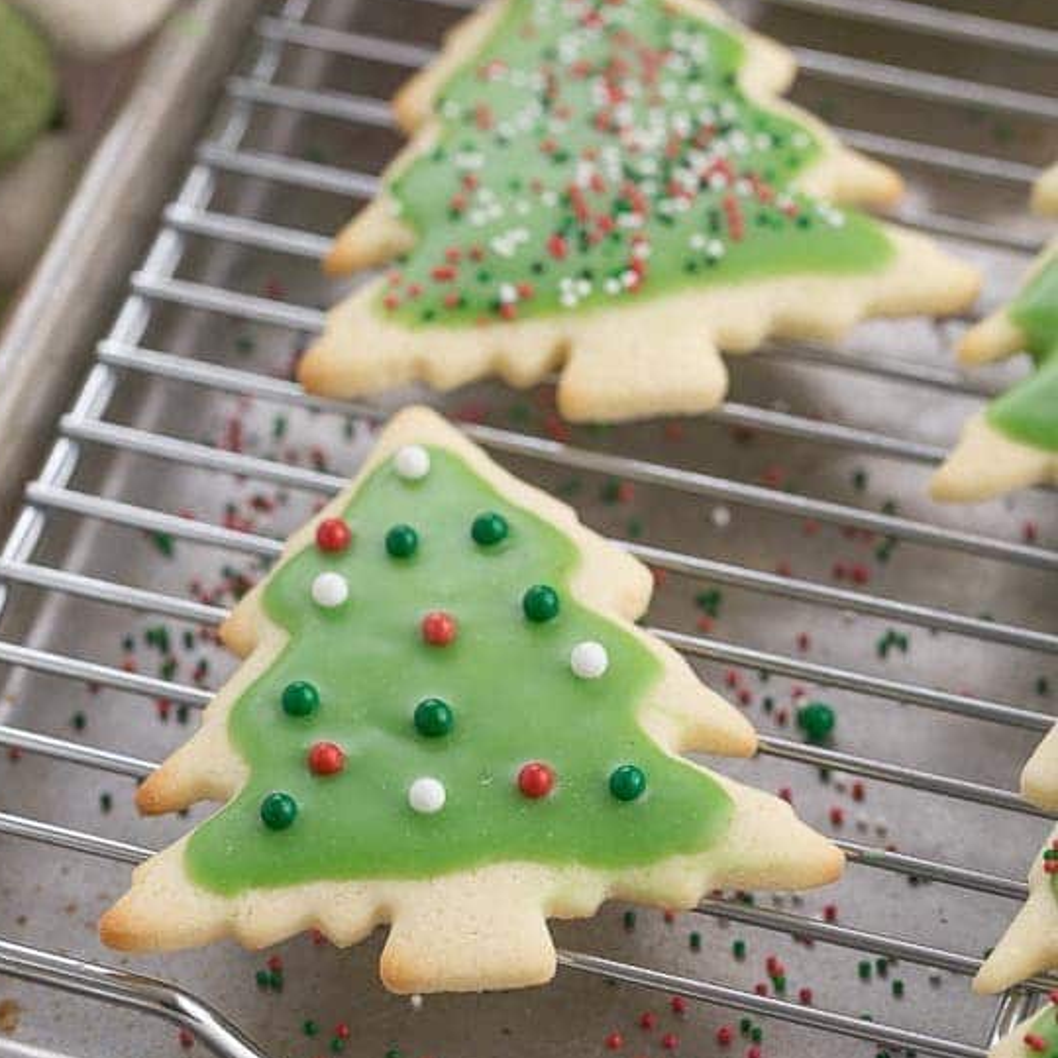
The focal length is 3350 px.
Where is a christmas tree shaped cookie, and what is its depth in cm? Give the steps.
Pixel: (450, 739)
Endpoints: (144, 786), (744, 721)
Apparent size = sqrt((744 - 144)^2 + (786 - 721)^2) = 604 px
Actual size: about 6.4 cm
Depth = focal length * actual size / apparent size = 3350 * 6.4 / 604 = 35.5 cm
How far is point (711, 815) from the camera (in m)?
0.35
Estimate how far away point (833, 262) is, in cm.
39.4
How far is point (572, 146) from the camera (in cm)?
40.9
